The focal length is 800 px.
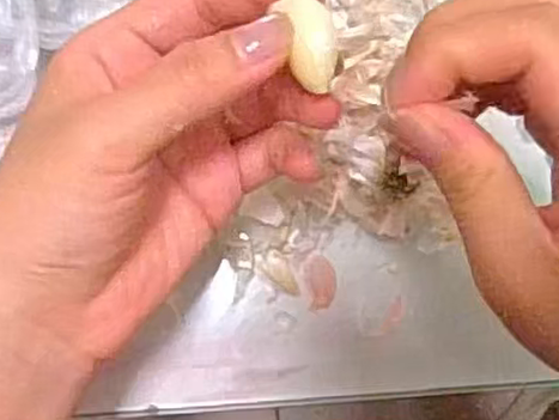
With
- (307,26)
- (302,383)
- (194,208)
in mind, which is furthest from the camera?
(302,383)

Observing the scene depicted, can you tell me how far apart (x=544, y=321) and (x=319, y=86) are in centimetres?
8.3

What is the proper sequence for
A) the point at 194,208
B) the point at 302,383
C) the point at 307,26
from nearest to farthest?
the point at 307,26, the point at 194,208, the point at 302,383

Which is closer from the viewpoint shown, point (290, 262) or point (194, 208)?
point (194, 208)

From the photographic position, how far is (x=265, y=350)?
1.045 ft

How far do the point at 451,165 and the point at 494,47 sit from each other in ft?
0.102

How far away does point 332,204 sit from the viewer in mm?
309

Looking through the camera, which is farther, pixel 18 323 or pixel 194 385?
pixel 194 385

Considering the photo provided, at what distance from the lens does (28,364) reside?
0.718 feet

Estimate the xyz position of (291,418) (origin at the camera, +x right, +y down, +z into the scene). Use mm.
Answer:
(12, 199, 768)

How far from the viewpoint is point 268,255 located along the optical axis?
317mm

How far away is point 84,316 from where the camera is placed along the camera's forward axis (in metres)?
0.219

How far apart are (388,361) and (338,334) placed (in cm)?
2.3

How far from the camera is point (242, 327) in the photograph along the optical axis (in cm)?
32.1

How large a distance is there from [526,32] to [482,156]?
0.032 metres

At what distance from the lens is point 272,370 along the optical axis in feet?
1.042

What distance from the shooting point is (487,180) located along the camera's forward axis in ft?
0.637

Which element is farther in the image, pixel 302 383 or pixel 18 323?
pixel 302 383

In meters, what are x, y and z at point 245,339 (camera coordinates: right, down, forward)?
(-0.013, 0.052, 0.321)

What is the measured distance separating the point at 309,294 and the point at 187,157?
9.7 centimetres

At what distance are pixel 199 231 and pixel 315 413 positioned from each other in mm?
556

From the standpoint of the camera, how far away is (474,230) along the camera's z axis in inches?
7.82

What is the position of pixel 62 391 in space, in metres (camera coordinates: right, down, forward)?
(-0.061, 0.051, 0.229)
